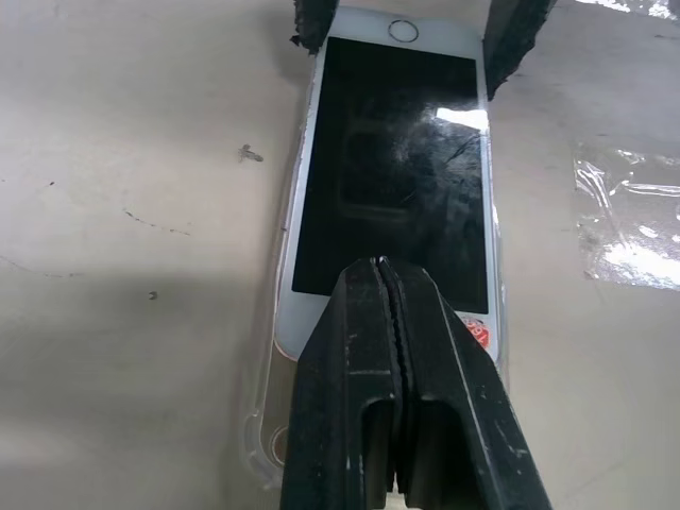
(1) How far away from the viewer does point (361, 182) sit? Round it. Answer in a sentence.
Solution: Relative to the camera, point (361, 182) sits at a depth of 12 centimeters.
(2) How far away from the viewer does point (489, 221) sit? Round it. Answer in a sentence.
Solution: Relative to the camera, point (489, 221) sits at a depth of 12 centimeters.
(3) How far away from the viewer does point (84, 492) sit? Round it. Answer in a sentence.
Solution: Relative to the camera, point (84, 492) sits at a depth of 8 centimeters.
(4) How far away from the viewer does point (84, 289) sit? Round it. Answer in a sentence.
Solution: Relative to the camera, point (84, 289) sits at a depth of 10 centimeters.
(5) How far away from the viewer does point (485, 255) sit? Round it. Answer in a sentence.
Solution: Relative to the camera, point (485, 255) sits at a depth of 11 centimeters.
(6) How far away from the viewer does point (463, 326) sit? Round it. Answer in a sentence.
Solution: Relative to the camera, point (463, 326) sits at a depth of 7 centimeters.
